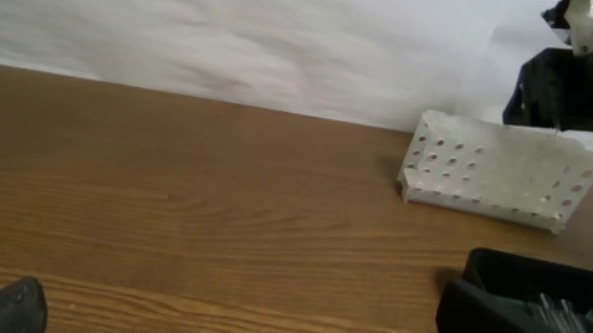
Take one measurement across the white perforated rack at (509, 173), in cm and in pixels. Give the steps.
Real span ~ 19.6 cm
Edges: (408, 152), (587, 190)
Apparent span = sqrt((587 - 408)**2 + (190 - 152)**2) = 183 px
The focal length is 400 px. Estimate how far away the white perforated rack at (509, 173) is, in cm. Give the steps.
Depth = focal length * real span / apparent span = 400 * 19.6 / 183 = 42.8 cm
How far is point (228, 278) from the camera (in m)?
0.329
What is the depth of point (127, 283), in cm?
31.0
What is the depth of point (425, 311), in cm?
32.8
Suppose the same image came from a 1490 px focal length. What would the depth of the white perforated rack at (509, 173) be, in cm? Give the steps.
Depth = focal length * real span / apparent span = 1490 * 19.6 / 183 = 159.6 cm
